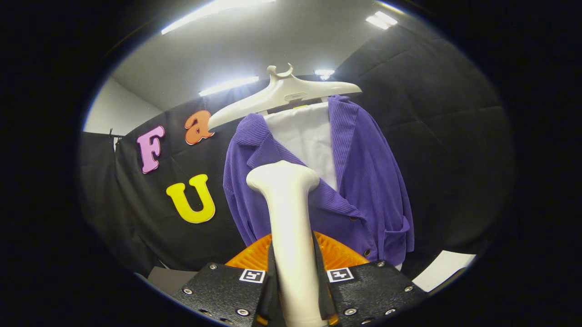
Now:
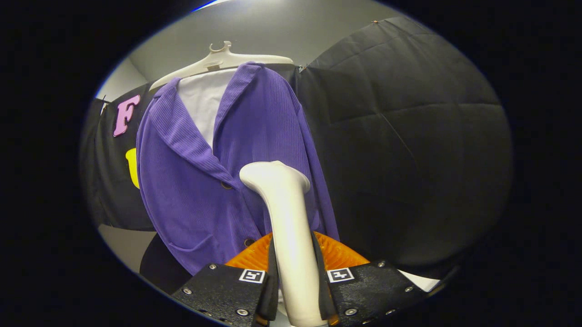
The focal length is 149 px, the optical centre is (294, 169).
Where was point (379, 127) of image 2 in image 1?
[419, 132]
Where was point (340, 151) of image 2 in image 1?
hidden
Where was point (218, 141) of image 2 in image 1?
[344, 182]
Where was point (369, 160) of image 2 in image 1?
[415, 162]
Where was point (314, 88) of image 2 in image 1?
hidden
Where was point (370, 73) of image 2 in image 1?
[401, 81]
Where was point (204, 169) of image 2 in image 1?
[345, 208]
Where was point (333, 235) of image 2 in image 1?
[413, 230]
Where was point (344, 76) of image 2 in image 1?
[376, 83]
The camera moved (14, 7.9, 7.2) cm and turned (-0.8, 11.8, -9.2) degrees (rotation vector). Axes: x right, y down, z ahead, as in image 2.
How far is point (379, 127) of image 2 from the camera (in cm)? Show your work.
Match in image 1: (419, 132)
Lens distortion: too large to triangulate
Depth by eye: about 50.8 cm
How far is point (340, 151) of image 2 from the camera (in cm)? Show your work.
Match in image 1: hidden, so can't triangulate
Depth by eye: about 74.3 cm
